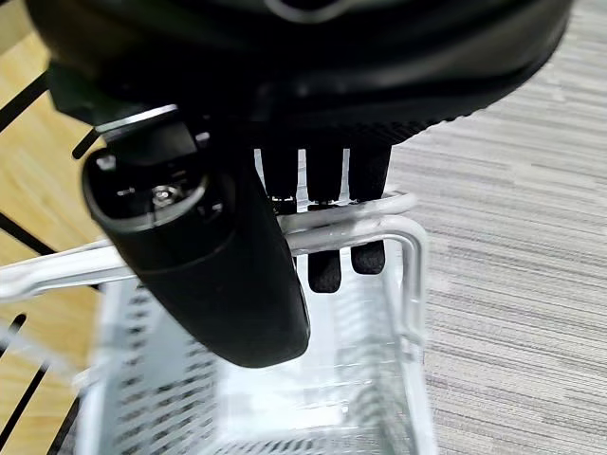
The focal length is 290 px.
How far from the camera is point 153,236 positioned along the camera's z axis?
55 millimetres

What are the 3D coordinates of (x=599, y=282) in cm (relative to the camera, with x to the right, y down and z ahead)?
(72.6, 11.4, 69.0)

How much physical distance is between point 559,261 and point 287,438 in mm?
792

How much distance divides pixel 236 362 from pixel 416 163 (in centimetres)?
97.0

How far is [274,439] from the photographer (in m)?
0.356

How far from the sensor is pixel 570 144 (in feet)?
3.125

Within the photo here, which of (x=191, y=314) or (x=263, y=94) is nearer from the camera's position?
(x=263, y=94)

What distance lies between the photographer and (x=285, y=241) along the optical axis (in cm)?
7.9

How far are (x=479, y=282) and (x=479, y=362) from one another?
195 mm

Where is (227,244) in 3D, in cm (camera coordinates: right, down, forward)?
(-1.6, 0.2, 6.1)

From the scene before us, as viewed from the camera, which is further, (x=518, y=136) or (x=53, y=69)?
(x=518, y=136)

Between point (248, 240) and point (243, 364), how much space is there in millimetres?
52

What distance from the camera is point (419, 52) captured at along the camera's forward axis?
0.046 m

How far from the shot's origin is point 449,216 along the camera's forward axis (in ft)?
2.678

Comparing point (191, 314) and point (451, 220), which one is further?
point (451, 220)

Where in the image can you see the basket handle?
[378, 219]

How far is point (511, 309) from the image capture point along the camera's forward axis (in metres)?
0.665

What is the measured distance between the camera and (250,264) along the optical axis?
0.067 m
